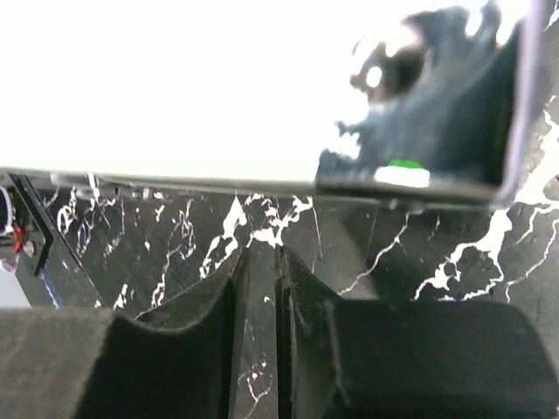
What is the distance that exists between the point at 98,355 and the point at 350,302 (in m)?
0.024

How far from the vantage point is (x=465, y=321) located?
3.3cm

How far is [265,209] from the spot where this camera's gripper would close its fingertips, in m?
0.085

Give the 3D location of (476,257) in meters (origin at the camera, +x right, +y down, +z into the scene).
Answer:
(0.095, 0.022, 0.165)

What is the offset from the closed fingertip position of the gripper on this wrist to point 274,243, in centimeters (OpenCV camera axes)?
(0.4, 0.3, 8.1)

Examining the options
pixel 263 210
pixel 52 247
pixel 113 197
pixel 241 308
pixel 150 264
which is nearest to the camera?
pixel 241 308

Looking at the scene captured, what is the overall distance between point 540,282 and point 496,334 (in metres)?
0.154

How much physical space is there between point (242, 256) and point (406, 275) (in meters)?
0.100

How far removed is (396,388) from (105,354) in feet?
0.085

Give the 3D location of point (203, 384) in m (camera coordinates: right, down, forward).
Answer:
(-0.014, 0.030, 0.061)

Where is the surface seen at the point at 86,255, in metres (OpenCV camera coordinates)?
(-0.207, 0.046, 0.365)

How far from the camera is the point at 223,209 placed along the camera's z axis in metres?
0.254

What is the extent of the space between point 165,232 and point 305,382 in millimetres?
255

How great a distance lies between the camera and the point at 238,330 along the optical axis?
0.351 ft

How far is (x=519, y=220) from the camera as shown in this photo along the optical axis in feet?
0.509

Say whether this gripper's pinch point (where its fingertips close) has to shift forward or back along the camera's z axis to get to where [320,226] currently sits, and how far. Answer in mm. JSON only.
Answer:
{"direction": "forward", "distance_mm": 61}

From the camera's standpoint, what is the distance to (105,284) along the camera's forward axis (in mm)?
347

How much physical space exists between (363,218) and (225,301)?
0.128 meters

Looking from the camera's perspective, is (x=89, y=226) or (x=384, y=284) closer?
(x=384, y=284)

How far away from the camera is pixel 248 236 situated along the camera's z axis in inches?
9.53

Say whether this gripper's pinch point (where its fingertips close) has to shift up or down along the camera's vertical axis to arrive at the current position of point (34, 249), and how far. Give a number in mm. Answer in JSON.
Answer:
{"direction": "down", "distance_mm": 29}

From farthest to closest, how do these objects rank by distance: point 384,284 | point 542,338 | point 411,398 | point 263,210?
point 263,210, point 384,284, point 542,338, point 411,398

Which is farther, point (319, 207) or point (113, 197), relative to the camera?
point (113, 197)

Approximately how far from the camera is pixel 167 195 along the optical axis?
0.947 ft

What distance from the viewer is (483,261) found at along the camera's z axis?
0.537ft

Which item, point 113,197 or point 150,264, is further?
point 113,197

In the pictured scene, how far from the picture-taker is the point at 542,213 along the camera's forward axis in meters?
0.150
